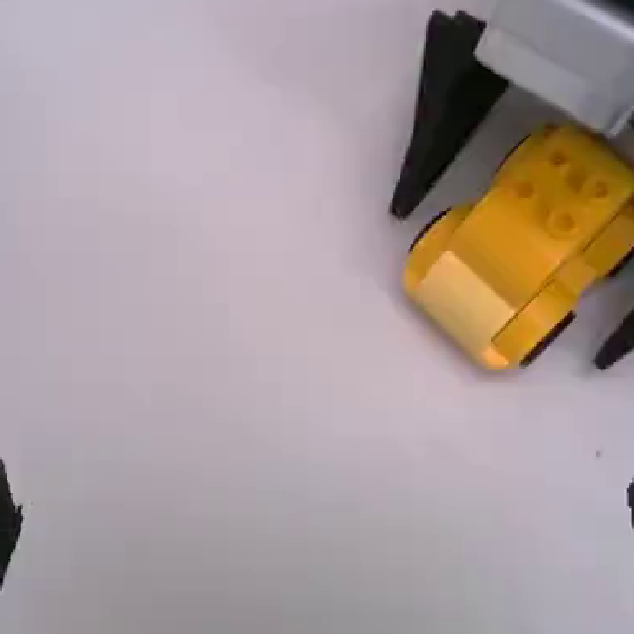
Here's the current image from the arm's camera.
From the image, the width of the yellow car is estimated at 5 cm.
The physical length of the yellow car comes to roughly 8 cm.
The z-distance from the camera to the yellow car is 21 cm.
